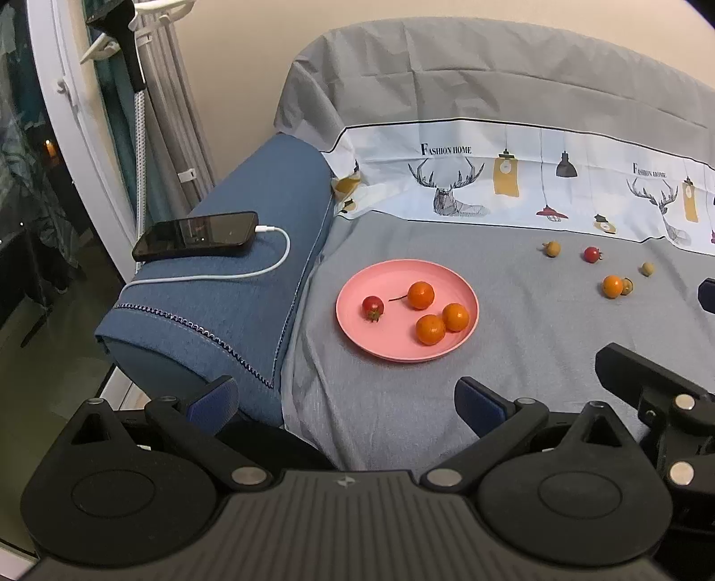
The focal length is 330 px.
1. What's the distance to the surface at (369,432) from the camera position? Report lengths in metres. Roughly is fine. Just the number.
0.35
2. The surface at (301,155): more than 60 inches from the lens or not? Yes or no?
no
